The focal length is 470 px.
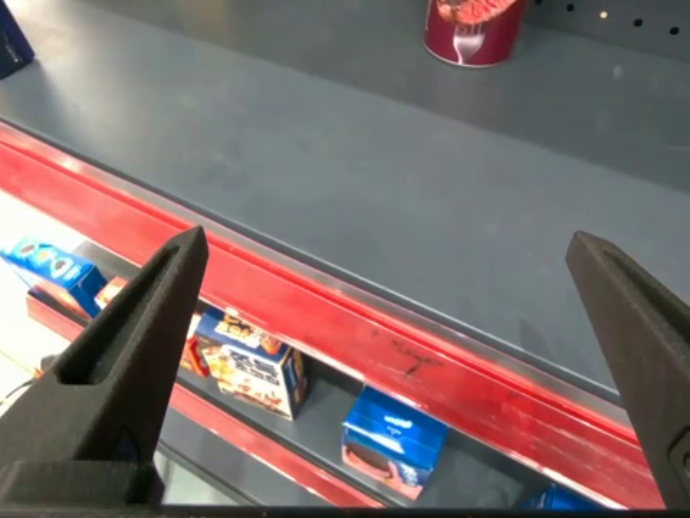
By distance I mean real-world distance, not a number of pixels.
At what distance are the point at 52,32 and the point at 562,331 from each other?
45.2 cm

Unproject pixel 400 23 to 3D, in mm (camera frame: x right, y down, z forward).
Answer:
(49, -207, 410)

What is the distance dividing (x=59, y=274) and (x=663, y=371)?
0.70m

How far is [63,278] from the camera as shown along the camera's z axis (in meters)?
0.63

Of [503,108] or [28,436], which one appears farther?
[503,108]

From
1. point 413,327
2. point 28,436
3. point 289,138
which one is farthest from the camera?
point 289,138

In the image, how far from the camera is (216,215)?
0.28m

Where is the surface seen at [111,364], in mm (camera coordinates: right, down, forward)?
(-41, 19, 83)

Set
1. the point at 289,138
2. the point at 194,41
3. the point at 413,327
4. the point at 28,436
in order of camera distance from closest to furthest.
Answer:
the point at 28,436 < the point at 413,327 < the point at 289,138 < the point at 194,41

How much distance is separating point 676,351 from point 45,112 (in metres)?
0.38

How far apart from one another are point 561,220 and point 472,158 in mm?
70

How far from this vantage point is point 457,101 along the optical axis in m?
0.35

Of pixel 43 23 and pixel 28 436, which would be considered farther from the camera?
pixel 43 23

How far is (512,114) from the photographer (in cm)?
34.0

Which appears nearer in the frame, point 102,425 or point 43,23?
point 102,425

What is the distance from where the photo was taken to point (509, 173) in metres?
0.30

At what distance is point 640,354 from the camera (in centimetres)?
9.2

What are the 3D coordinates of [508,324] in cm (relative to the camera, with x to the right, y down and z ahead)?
(8.3, 3.3, 23.7)

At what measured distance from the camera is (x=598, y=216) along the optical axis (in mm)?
284

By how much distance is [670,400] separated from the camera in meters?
0.08

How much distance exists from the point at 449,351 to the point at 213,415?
46.8 cm

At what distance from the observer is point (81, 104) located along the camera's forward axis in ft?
1.09

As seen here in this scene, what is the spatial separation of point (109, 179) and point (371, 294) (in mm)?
178
